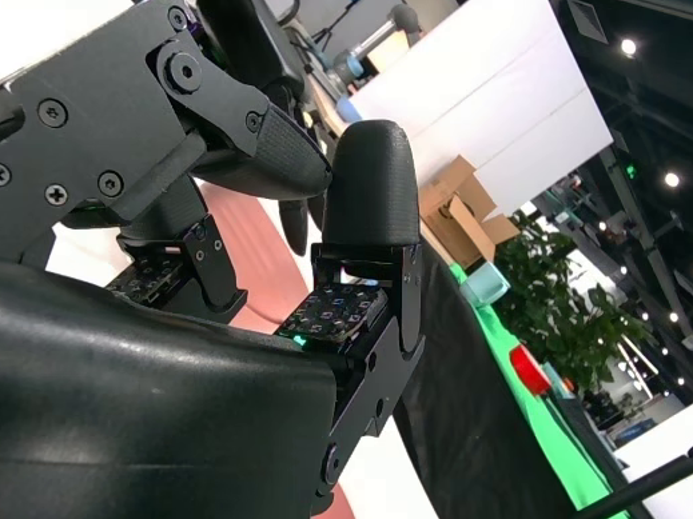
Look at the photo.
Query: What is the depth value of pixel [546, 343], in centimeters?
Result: 352.3
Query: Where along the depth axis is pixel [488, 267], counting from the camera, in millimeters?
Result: 1178
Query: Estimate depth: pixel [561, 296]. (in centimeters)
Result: 360.1
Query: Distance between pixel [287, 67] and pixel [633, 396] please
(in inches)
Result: 188.2
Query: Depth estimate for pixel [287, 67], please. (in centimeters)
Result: 31.0
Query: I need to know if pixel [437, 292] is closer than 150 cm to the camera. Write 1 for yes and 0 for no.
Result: 1
